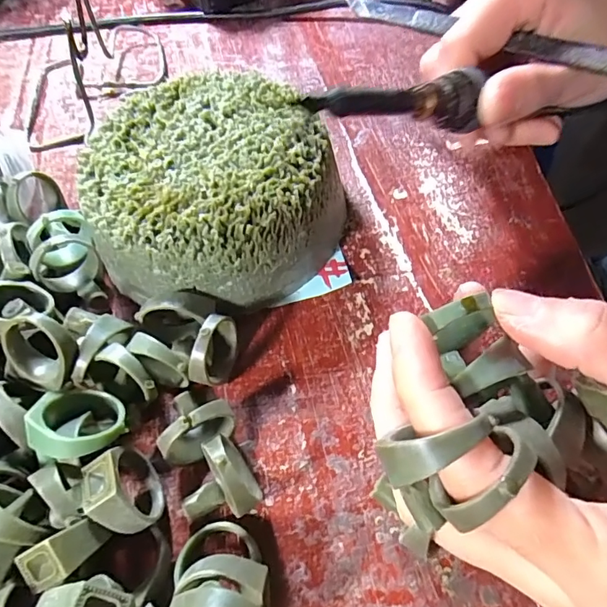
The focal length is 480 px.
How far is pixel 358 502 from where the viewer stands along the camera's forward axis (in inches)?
6.37

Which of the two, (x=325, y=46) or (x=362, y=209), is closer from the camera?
(x=362, y=209)

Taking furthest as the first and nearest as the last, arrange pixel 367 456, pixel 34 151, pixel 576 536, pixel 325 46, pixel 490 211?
pixel 325 46, pixel 34 151, pixel 490 211, pixel 367 456, pixel 576 536

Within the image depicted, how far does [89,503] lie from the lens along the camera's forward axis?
0.475 ft

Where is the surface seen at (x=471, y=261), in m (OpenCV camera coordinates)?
(0.074, -0.018, 0.206)

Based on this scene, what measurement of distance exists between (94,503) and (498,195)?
205mm

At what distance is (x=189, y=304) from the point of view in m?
0.18

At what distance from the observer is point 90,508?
0.14 meters

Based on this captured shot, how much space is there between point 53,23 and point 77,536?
33.5 cm

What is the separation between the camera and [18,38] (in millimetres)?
326

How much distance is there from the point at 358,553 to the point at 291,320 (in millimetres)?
89

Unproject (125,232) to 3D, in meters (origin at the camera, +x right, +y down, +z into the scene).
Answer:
(-0.064, -0.026, 0.177)

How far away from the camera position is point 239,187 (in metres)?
0.18

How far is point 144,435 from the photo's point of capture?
181 millimetres

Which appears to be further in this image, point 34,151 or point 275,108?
point 34,151

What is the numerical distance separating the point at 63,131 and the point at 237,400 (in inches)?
7.64

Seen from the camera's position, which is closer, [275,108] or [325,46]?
[275,108]

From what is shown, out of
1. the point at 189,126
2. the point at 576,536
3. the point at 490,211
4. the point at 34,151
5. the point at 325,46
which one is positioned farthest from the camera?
the point at 325,46

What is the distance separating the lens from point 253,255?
18.1cm

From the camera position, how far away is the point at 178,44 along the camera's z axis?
308 millimetres

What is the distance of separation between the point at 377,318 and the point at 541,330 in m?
0.08

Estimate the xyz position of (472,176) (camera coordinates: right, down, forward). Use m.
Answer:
(0.084, -0.063, 0.231)

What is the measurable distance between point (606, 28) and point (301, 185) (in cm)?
14.1
